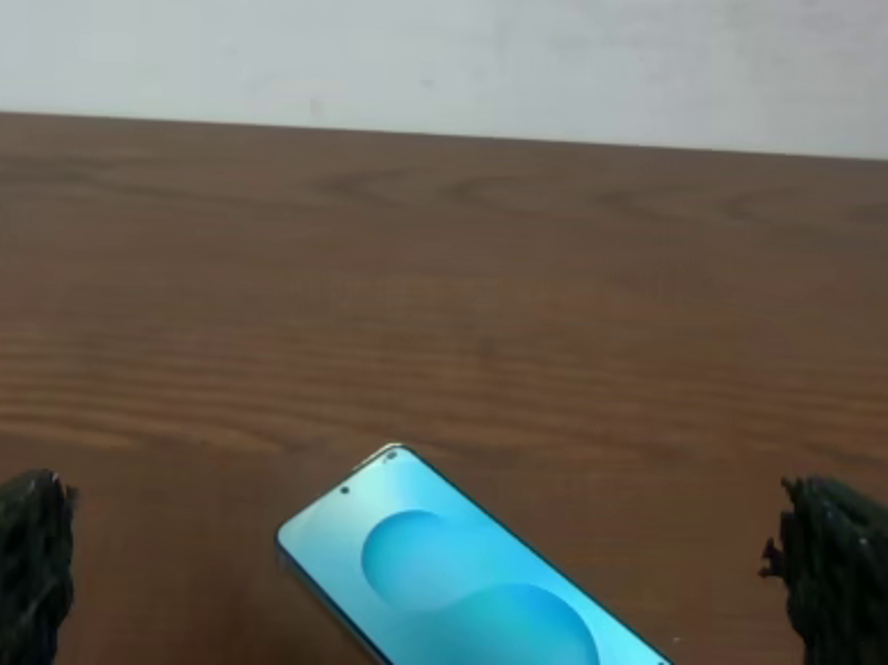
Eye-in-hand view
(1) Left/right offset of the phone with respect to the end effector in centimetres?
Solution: 0.5 right
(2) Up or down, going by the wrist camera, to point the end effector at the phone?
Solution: down
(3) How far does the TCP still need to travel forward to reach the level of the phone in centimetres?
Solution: 11.2
